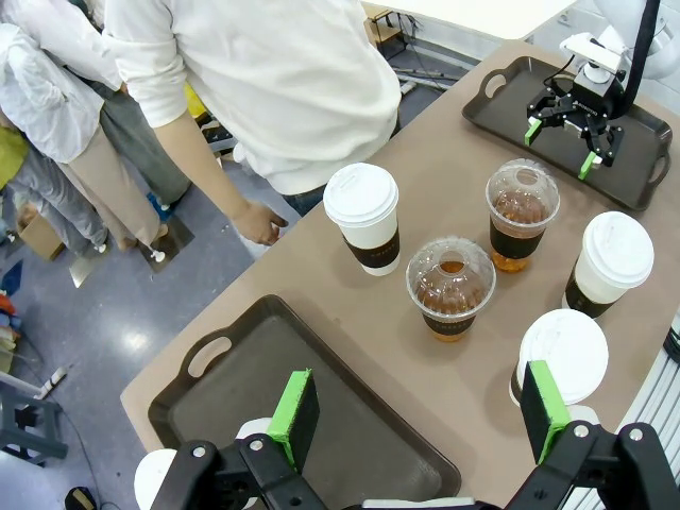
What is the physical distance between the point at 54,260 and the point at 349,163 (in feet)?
8.53

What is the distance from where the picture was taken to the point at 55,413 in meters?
1.62

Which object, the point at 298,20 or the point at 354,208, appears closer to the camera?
the point at 354,208

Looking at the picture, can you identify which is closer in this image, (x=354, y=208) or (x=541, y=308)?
(x=354, y=208)

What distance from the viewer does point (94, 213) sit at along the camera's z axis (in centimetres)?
203.3

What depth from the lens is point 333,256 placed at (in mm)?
611

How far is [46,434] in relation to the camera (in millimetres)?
1451

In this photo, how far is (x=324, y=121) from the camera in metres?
0.63

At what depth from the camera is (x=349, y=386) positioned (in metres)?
0.50

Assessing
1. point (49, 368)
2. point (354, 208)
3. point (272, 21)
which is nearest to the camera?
point (354, 208)

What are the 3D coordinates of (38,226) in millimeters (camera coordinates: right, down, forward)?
(-2043, -230, 2044)

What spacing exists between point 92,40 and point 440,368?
1.54 m

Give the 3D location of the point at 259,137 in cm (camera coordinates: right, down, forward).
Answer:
(-13.6, -20.9, 62.2)

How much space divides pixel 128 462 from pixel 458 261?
5.706 ft

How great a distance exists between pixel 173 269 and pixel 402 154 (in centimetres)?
157.1

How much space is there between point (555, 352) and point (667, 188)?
500 mm

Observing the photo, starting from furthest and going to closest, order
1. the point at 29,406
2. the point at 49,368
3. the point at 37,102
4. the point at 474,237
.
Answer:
the point at 49,368 > the point at 29,406 > the point at 37,102 > the point at 474,237

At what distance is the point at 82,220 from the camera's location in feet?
6.46

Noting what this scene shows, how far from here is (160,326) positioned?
1.72 meters

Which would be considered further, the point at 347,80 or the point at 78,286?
the point at 78,286

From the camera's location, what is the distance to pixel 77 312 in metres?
1.94

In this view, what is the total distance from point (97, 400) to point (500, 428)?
1.92 m

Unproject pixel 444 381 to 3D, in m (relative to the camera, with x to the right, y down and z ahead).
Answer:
(0.136, 0.158, 0.473)
